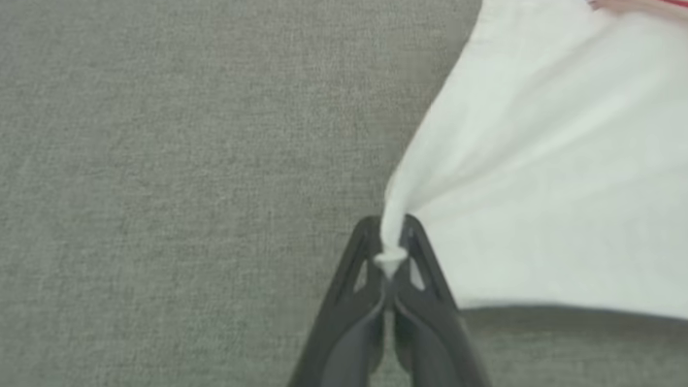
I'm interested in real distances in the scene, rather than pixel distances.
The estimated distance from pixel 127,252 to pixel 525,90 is 13.7 cm.
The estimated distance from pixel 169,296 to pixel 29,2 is 18.4 cm.
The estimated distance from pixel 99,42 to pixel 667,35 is 22.4 cm.
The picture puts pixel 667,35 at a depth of 15.7 cm.
